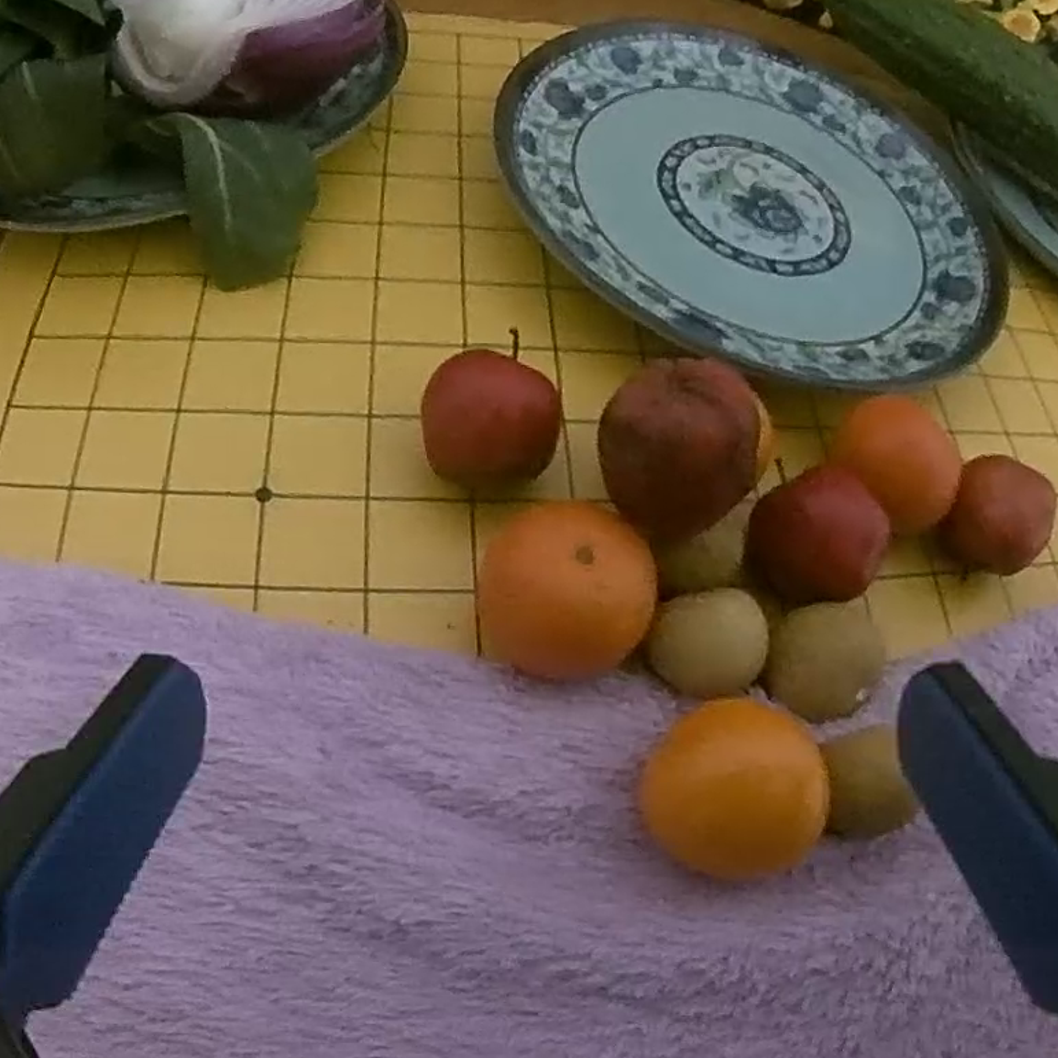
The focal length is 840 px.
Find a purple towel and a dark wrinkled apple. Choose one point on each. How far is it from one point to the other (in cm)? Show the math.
Purple towel: pixel (306, 928), depth ~ 12.4 cm
Dark wrinkled apple: pixel (677, 445), depth ~ 14.8 cm
Difference across the image ~ 10.7 cm
Depth difference = 14.8 - 12.4 = 2.4 cm
Distance = sqrt(difference across the image**2 + depth difference**2) = sqrt(10.7**2 + 2.4**2) = 11.0 cm
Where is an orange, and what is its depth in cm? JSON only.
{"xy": [727, 789], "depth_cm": 13.0}
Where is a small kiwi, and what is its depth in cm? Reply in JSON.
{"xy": [872, 778], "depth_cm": 14.3}
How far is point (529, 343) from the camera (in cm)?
21.8
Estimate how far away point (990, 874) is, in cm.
7.1
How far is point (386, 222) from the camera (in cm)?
23.4
